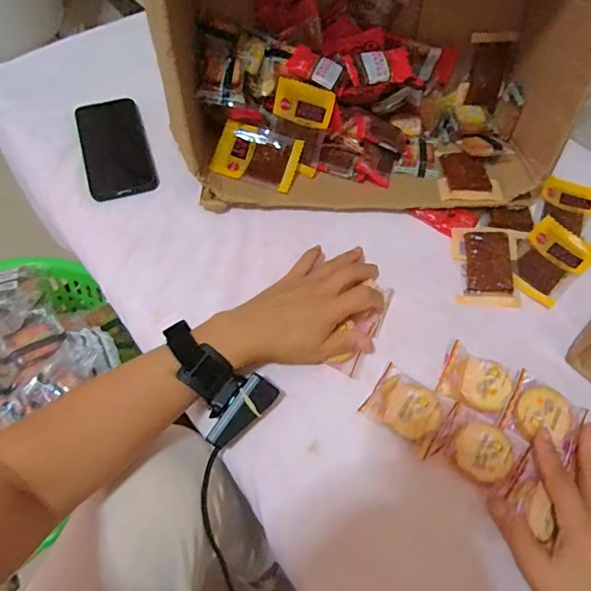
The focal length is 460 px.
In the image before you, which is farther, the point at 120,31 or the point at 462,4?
the point at 120,31

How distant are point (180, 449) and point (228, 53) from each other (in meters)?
0.429

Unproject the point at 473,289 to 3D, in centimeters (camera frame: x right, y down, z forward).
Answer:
(18.8, -0.7, 48.2)

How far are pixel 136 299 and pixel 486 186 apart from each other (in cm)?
40.5

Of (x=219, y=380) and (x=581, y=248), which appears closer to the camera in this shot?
(x=219, y=380)

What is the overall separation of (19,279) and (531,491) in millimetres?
567

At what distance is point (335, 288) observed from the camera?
42.9 cm

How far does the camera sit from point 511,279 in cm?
48.3

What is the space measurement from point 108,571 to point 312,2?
595 mm

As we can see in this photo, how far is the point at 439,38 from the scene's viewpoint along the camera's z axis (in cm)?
54.4

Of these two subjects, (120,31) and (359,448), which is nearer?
(359,448)

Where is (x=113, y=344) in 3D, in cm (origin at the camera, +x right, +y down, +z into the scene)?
(-21.4, 5.8, 54.1)

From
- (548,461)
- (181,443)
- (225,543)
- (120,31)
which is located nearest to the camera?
(548,461)

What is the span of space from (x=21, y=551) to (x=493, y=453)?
0.361 meters

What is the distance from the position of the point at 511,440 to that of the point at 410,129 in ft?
1.267

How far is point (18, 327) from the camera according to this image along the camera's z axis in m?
0.505

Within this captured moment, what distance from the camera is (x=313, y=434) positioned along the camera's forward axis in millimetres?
403

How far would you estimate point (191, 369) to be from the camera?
0.367 meters

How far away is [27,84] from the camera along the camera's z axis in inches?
24.38

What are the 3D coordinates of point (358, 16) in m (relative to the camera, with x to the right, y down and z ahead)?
(0.072, -0.318, 0.526)

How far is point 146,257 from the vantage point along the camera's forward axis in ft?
1.597

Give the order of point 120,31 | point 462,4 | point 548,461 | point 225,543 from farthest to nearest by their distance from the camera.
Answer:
point 120,31, point 462,4, point 225,543, point 548,461

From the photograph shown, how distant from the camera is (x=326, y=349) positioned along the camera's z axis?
416 mm
